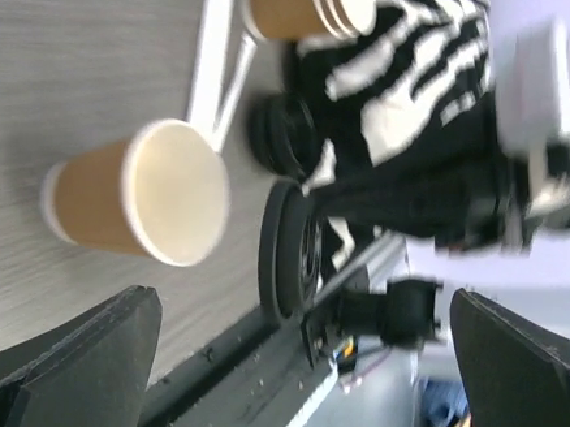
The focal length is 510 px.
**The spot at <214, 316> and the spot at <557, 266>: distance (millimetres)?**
619

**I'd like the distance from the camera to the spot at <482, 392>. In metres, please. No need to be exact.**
0.11

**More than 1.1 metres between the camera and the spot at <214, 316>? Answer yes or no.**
no

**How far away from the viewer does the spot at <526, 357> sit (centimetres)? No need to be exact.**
9

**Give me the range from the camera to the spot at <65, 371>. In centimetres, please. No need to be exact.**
9

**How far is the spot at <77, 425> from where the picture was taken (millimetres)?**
96

